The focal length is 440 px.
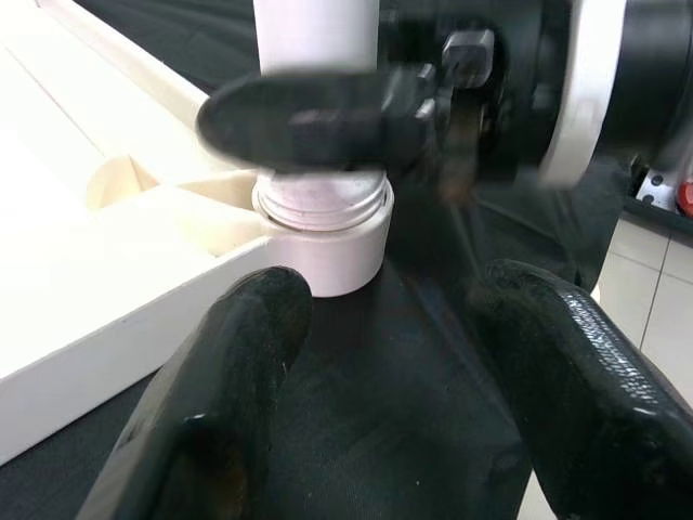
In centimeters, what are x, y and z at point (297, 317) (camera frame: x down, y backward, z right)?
(1.2, -8.9, -1.1)

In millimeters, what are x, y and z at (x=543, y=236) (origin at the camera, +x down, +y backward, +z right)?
(-11, -222, 98)

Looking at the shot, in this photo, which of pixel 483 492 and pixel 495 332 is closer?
pixel 495 332

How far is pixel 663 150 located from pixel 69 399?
178mm

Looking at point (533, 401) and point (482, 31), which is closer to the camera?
point (533, 401)

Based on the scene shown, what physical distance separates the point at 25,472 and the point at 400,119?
148 millimetres

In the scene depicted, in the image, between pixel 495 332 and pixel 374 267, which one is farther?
pixel 374 267

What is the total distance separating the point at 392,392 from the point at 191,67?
261 millimetres

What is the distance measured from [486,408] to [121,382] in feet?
0.40

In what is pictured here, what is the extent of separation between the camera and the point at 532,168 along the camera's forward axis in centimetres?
11.7

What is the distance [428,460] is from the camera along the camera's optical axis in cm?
14.0

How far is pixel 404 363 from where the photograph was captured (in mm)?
166

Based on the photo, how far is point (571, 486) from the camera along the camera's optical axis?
0.06m

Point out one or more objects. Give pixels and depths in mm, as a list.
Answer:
- corner socket (324, 233): 158 mm

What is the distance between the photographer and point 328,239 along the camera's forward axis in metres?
0.16

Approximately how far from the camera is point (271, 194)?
0.504 feet

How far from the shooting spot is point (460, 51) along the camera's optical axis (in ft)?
0.33

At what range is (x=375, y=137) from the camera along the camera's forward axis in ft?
0.33
